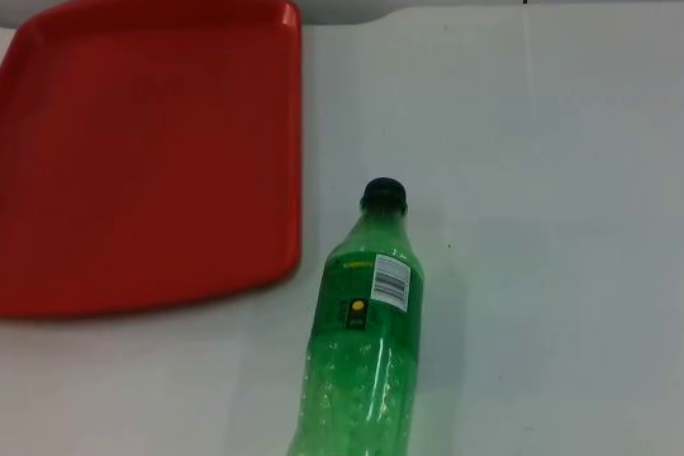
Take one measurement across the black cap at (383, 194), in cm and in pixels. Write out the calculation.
True span ≈ 2.8 cm
Opposite edges: (364, 192), (406, 197)
Span in pixels = sqrt((406 - 364)^2 + (197 - 192)^2) = 42 px
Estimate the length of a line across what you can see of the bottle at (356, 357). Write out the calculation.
True span ≈ 6.0 cm
Opposite edges: (307, 348), (415, 369)
Span in pixels = sqrt((415 - 307)^2 + (369 - 348)^2) = 110 px
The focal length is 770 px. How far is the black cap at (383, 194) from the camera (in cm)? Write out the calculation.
Distance from the camera = focal length * true span / span in pixels = 770 * 2.8 / 42 = 51.3 cm
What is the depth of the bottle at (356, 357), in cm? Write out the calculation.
Distance from the camera = focal length * true span / span in pixels = 770 * 6.0 / 110 = 42.0 cm
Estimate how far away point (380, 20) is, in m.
0.71
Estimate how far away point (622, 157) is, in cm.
58.1
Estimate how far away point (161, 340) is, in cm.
48.8
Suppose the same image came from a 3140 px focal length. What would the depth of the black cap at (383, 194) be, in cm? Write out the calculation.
Distance from the camera = focal length * true span / span in pixels = 3140 * 2.8 / 42 = 209.3 cm
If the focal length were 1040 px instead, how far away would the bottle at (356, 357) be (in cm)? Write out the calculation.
Distance from the camera = focal length * true span / span in pixels = 1040 * 6.0 / 110 = 56.7 cm
